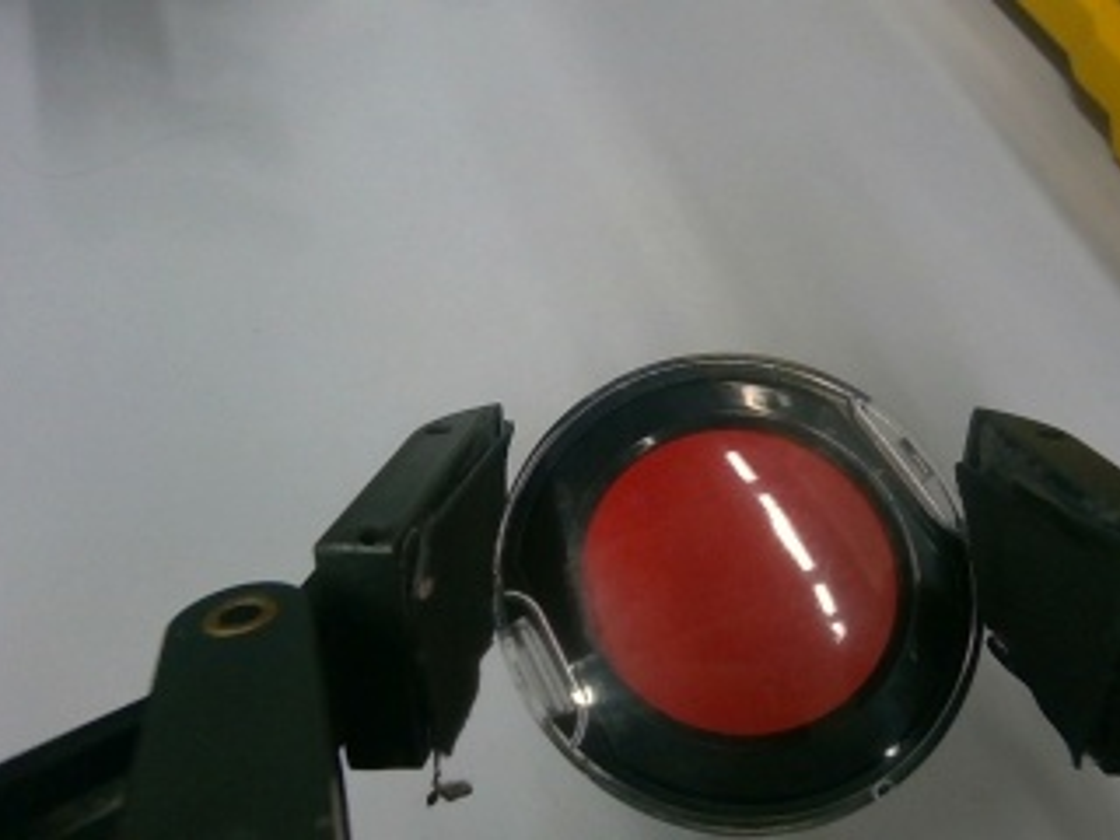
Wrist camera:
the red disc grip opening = 3.3 cm.
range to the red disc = 8.1 cm.
